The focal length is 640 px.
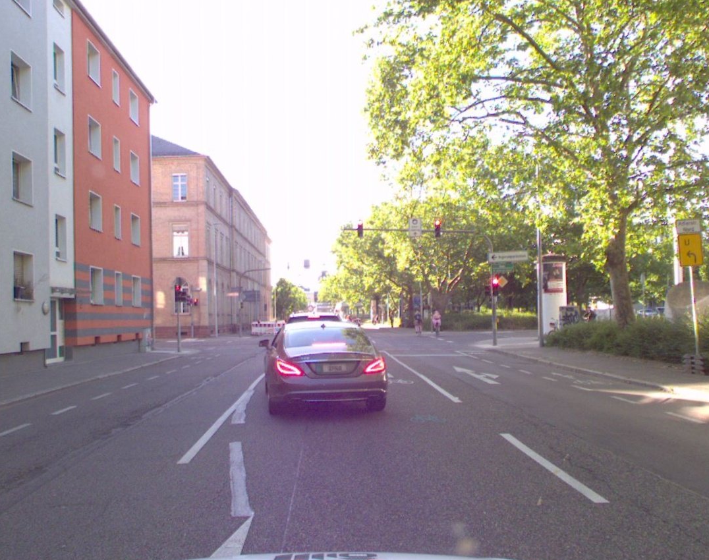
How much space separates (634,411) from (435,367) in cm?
857

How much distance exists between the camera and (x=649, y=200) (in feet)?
79.7

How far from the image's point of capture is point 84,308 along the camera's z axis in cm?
2183

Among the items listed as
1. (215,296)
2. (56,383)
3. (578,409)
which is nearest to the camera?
(578,409)

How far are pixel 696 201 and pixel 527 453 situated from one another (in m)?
19.9

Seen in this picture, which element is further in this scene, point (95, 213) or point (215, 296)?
point (215, 296)

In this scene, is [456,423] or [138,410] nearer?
[456,423]

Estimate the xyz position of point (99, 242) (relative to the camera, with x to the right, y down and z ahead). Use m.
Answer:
(-9.70, -1.36, 23.69)

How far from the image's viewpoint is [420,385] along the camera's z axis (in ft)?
44.9

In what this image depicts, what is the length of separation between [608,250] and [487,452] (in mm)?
15681

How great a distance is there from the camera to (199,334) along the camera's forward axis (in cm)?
4730

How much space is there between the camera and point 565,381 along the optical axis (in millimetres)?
14561

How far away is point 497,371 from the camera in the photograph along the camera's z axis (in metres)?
17.2

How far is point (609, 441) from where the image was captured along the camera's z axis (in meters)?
7.73

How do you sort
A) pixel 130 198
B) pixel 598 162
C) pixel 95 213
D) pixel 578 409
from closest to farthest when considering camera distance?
pixel 578 409 → pixel 598 162 → pixel 95 213 → pixel 130 198

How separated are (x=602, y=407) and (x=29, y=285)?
51.0 ft

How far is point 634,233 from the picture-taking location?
2475 cm

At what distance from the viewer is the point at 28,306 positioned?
58.1 feet

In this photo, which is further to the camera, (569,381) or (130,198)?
(130,198)

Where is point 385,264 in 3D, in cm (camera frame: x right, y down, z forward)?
(322, -161, 6986)

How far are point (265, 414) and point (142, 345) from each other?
69.4ft

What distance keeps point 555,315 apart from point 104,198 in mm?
21449

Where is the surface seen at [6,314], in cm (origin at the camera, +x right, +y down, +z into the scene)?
(-930, 91, 1643)
